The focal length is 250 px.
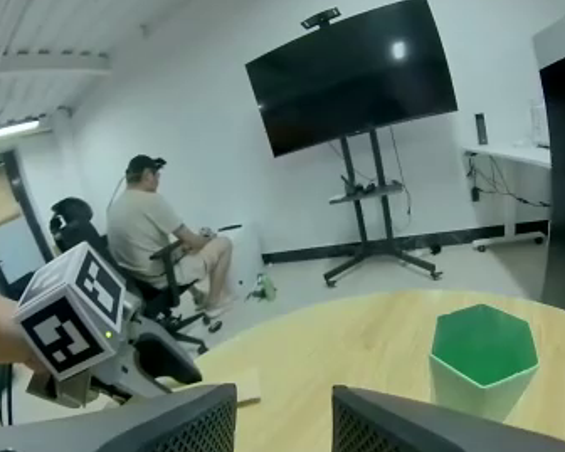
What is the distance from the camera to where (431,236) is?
2.637 meters

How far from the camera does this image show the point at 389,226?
256.9 centimetres

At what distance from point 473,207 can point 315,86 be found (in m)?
2.013

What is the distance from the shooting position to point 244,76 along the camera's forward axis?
2.977 meters

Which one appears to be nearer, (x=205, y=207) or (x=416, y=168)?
(x=416, y=168)

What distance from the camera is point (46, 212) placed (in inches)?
176.30

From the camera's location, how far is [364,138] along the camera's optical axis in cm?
260.3

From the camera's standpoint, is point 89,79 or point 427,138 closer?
point 427,138

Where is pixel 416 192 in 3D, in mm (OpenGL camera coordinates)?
(1439, 401, -2610)

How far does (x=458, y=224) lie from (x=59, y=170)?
7301 mm

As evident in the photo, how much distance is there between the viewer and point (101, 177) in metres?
4.514

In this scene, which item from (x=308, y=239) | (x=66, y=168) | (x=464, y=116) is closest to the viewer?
(x=464, y=116)

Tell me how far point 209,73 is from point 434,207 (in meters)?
3.178

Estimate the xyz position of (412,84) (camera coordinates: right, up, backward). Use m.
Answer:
(1.052, 1.192, -1.912)

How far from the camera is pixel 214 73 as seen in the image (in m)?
3.098

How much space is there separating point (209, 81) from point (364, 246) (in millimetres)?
2843

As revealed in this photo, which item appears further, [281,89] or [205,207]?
[205,207]

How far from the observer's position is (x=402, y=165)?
2593 mm

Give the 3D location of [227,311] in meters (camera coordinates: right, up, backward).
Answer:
(-0.613, -0.941, -2.644)

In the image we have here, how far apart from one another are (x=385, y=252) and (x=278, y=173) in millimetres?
1589

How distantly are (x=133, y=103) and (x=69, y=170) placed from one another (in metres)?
2.718

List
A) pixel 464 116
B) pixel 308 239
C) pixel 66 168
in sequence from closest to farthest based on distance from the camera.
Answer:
pixel 464 116 → pixel 308 239 → pixel 66 168

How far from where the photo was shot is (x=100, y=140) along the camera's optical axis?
4.264 metres
